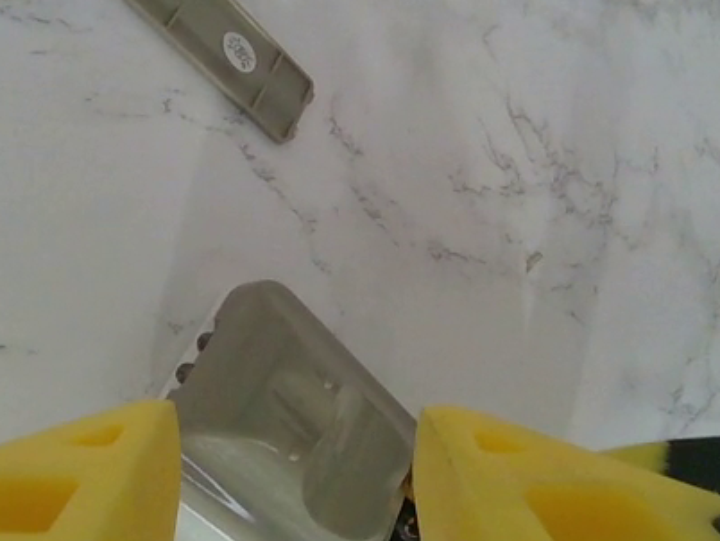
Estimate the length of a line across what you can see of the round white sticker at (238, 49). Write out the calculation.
Physical span ≈ 1.1 cm
Opposite edges: (230, 33), (250, 73)
Apparent span = √((250 − 230)² + (73 − 33)²) = 45 px
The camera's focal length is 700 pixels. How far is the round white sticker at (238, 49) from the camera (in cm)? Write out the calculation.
Depth = focal length × physical span ÷ apparent span = 700 × 1.1 ÷ 45 = 17.1 cm
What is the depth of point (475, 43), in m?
0.264
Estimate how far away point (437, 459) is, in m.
0.082
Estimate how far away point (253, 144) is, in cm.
17.9
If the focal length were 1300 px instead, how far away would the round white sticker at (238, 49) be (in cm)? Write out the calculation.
Depth = focal length × physical span ÷ apparent span = 1300 × 1.1 ÷ 45 = 31.8 cm
